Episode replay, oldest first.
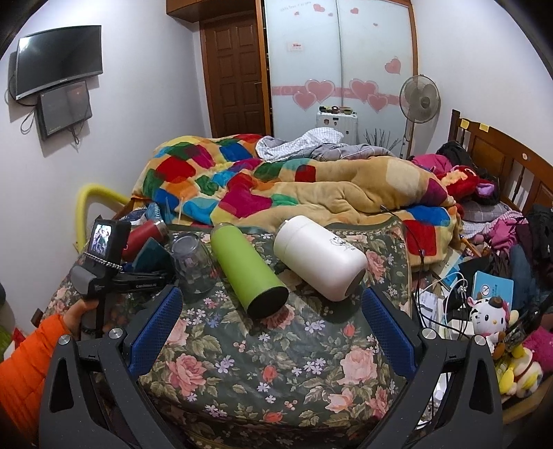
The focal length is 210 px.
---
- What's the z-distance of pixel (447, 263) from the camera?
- Around 54.1cm.
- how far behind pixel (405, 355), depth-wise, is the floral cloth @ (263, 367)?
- That's about 17.2cm.
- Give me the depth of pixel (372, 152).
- Approximately 73.8cm.
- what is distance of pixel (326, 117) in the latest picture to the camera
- It's 158.9cm away.
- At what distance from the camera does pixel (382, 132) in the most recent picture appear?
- Somewhere near 179.6cm.
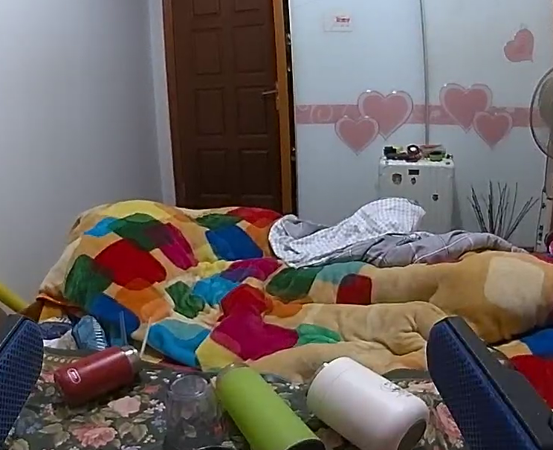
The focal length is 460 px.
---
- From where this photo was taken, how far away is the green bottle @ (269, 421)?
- It's roughly 47.6cm from the lens.
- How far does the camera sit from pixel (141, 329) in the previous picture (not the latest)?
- Estimated at 7.4cm.
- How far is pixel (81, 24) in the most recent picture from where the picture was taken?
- The depth is 212.9cm.
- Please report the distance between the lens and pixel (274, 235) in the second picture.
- About 135.2cm.
